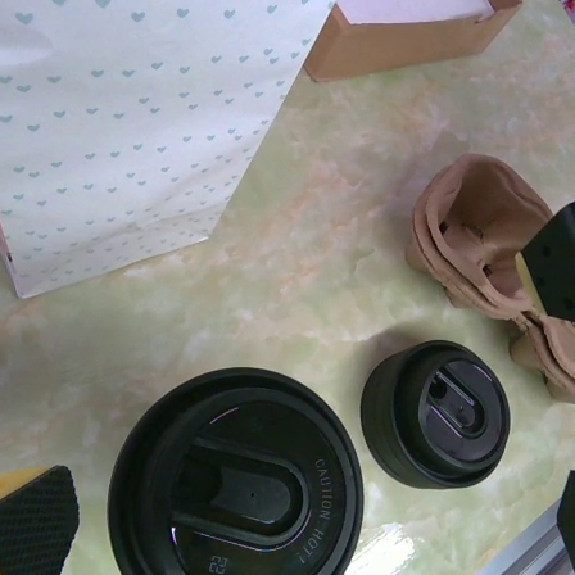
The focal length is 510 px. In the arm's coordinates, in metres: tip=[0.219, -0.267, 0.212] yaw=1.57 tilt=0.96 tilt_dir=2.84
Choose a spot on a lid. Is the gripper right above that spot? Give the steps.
Lid: at (235, 497)
Spot straight below the gripper: (225, 480)
Error right in the picture ≈ 0.004 m
Error up in the picture ≈ -0.005 m
Picture right, in the arm's axes = (cos(yaw), sin(yaw)) = (cos(1.57), sin(1.57)) = (0.001, 1.000)
Picture up, in the arm's axes = (-sin(yaw), cos(yaw)) = (-1.000, 0.001)
Move = error right × picture right + error up × picture up = 0.004 × (0.001, 1.000) + (-0.005) × (-1.000, 0.001) = (0.005, 0.004) m
Goal = tip + move = (0.219, -0.267) + (0.005, 0.004) = (0.224, -0.263) m
Distance to move = √(0.005² + 0.004²) = 0.006 m
Lined up (within 0.02 m)? 0.006 < 0.02, so yes
